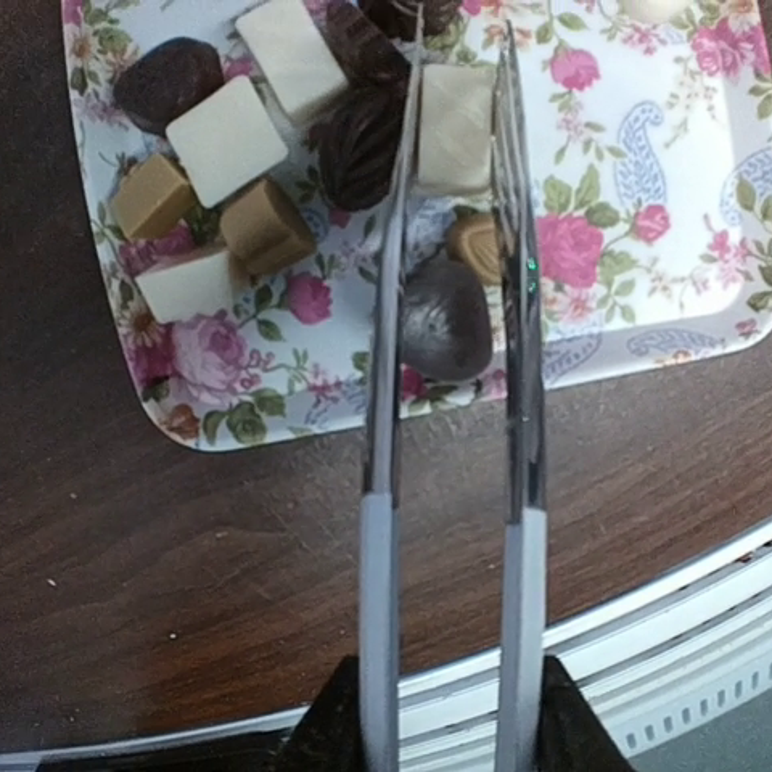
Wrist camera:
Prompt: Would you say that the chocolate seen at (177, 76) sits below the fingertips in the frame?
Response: No.

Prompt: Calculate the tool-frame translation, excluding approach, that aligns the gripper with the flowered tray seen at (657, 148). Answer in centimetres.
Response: Right 6.5 cm; up 9.8 cm.

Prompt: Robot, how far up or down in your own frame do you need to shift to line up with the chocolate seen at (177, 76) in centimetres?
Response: Up 11.9 cm.

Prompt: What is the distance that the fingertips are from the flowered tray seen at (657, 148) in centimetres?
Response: 15.9 cm.

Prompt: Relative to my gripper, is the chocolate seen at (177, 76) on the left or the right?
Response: Left.

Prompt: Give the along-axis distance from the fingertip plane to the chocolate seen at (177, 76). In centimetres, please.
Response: 8.0 cm.

